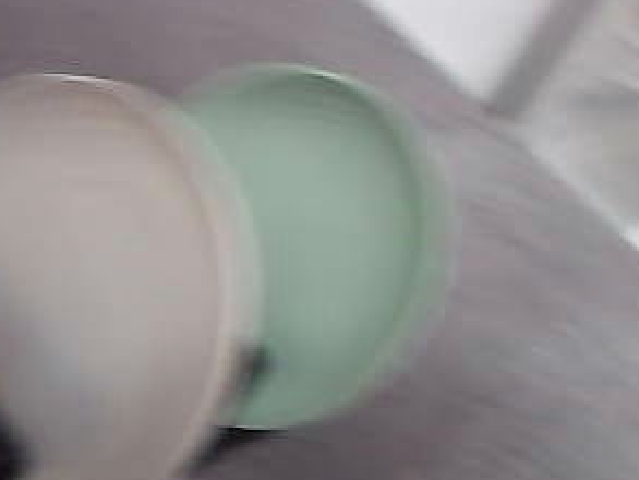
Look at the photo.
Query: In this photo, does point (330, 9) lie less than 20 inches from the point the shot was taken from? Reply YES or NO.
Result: NO
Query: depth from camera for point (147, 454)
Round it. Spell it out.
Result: seventeen inches
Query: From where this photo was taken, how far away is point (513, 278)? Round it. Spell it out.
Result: thirty-four inches
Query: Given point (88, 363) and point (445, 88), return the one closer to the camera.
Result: point (88, 363)
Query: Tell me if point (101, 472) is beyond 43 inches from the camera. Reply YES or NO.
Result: NO
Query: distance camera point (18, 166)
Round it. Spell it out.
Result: nineteen inches
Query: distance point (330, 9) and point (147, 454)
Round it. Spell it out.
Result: thirty-one inches
